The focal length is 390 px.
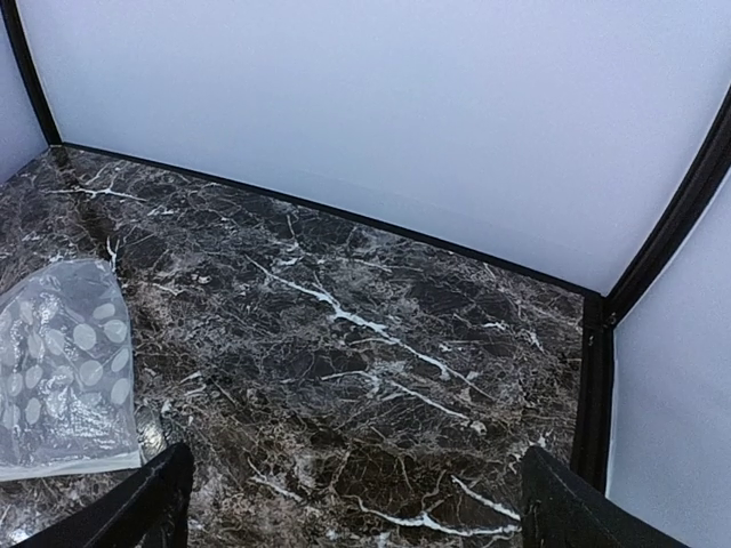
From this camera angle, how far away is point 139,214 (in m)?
0.53

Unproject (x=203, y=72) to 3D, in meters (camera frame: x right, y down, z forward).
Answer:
(-0.215, -0.288, 0.479)

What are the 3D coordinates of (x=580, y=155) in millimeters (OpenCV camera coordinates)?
(248, -131, 368)

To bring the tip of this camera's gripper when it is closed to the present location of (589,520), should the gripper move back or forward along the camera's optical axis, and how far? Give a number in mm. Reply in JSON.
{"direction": "back", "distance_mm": 35}

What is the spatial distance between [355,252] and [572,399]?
0.31m

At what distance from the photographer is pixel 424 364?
38.4 centimetres

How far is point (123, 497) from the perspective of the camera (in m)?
0.07

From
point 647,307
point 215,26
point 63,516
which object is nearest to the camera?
point 63,516

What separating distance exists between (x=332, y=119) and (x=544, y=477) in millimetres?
462

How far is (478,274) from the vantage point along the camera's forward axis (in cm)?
46.8

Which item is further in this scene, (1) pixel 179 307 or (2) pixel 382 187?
(2) pixel 382 187

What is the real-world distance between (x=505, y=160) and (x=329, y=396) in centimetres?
32.0

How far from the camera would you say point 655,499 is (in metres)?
0.24

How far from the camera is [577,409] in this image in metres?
0.35

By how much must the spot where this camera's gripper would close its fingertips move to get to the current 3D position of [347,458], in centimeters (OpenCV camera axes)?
(-0.7, 11.0, 22.6)

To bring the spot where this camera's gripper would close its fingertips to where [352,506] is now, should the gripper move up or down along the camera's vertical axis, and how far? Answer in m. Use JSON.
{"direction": "down", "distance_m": 0.143}

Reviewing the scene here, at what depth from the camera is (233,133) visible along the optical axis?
537 mm

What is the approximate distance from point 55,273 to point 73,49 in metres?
0.50

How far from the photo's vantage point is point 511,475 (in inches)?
12.08

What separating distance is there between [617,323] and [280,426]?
1.476 feet

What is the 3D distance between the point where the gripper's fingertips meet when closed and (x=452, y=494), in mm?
261

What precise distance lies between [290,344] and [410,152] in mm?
265

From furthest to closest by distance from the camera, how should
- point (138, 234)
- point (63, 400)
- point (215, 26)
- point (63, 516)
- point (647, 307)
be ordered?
point (138, 234) > point (215, 26) > point (647, 307) > point (63, 400) > point (63, 516)

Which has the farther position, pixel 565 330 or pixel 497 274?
pixel 497 274

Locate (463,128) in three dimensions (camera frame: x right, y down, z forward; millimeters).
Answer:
(122, -164, 408)

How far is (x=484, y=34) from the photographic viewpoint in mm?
326

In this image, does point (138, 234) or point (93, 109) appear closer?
point (138, 234)
